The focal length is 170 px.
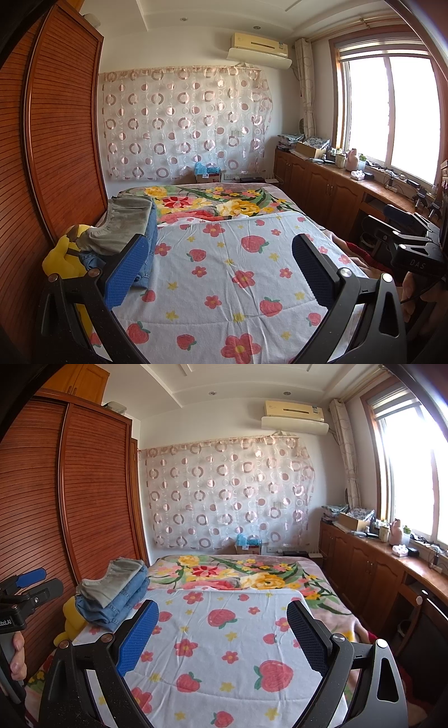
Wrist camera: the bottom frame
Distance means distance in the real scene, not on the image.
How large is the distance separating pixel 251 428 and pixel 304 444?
1.939 ft

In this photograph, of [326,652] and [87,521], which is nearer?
[326,652]

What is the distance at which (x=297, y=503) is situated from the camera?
1675 mm

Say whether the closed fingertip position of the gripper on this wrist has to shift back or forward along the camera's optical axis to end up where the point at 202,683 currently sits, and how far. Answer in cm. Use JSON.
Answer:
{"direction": "forward", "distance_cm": 8.3}

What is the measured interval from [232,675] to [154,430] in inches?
94.26

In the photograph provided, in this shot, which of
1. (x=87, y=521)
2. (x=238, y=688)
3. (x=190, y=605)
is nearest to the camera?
(x=238, y=688)

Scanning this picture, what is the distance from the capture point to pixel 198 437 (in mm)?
1609

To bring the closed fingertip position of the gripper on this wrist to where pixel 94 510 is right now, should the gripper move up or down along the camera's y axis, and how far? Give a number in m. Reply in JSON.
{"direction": "up", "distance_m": 0.305}

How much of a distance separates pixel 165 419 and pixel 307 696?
2480 millimetres

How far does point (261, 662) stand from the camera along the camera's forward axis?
24.5 cm

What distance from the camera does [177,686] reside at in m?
0.206

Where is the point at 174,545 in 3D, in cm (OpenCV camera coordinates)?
(-57.5, -14.0, 204.9)

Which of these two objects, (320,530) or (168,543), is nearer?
(320,530)

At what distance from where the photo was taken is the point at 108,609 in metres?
0.357

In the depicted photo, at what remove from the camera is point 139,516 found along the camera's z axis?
1.927 meters

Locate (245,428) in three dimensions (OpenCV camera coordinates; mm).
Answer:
(244, -1394, 1506)

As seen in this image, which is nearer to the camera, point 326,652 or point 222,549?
point 326,652

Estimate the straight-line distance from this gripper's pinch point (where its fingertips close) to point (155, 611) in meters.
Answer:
0.051

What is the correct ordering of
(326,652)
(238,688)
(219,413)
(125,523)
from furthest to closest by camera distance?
(219,413)
(125,523)
(238,688)
(326,652)

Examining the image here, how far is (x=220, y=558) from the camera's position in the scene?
1.335 metres

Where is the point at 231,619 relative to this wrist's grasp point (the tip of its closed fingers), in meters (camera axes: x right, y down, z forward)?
(0.018, 0.095, 0.230)

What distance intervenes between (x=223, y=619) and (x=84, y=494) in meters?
0.952

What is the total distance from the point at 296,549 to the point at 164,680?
1871 millimetres

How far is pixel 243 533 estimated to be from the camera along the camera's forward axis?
1.893 metres

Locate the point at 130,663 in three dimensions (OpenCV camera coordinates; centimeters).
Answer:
(-4.4, 5.0, 6.3)

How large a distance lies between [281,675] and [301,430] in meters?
2.063

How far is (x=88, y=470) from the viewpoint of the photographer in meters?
0.674
